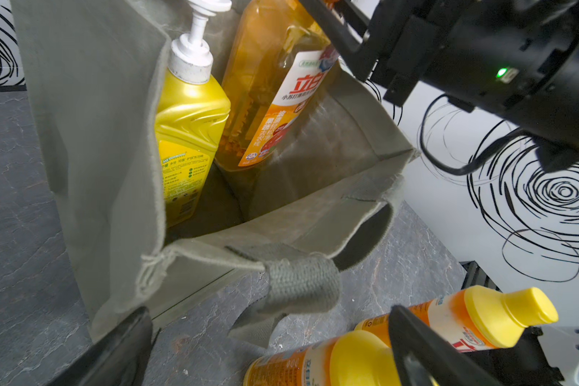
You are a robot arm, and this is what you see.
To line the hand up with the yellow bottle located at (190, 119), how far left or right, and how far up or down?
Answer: 7.0 centimeters left, 3.3 centimeters up
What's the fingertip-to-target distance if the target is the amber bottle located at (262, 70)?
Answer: ~18.5 centimeters
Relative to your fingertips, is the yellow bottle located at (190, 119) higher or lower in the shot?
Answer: higher
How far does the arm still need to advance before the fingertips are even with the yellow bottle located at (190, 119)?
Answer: ~15.2 centimeters
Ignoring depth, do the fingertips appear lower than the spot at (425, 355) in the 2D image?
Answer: no
